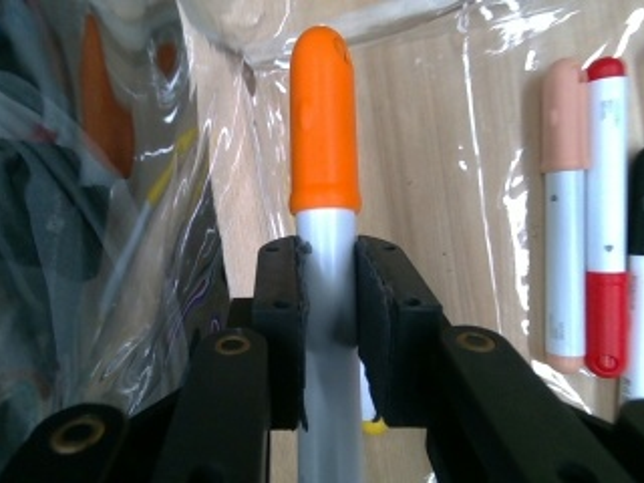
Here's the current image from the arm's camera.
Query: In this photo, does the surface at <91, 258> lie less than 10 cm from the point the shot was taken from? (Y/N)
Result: N
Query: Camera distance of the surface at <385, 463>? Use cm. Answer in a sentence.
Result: The depth of the surface at <385, 463> is 21.9 cm.
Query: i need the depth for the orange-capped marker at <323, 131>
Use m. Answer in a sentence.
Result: The distance from the camera to the orange-capped marker at <323, 131> is 0.114 m.
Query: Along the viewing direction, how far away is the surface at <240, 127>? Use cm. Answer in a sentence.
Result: The surface at <240, 127> is at a depth of 20.8 cm.
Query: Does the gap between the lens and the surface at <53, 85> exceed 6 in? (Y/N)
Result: Y
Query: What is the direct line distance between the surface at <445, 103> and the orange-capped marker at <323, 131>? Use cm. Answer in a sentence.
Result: The straight-line distance between the surface at <445, 103> and the orange-capped marker at <323, 131> is 11.3 cm.
